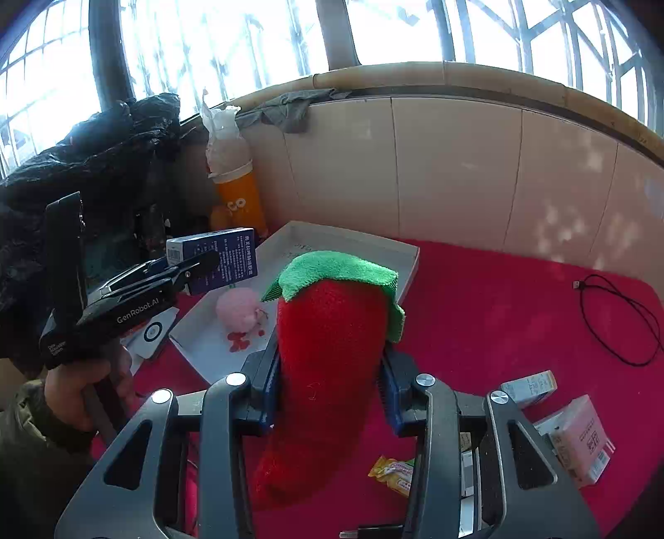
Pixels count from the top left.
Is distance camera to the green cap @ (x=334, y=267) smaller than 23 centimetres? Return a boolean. true
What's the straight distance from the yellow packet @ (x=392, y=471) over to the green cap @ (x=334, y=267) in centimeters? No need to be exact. 19 centimetres
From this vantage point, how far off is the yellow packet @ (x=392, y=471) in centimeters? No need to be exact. 17 centimetres
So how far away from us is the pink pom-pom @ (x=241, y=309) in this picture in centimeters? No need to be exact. 32 centimetres
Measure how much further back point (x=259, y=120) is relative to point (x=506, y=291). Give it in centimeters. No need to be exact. 9 centimetres
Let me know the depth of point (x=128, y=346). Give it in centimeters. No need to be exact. 34 centimetres
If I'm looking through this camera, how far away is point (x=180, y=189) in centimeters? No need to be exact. 60 centimetres
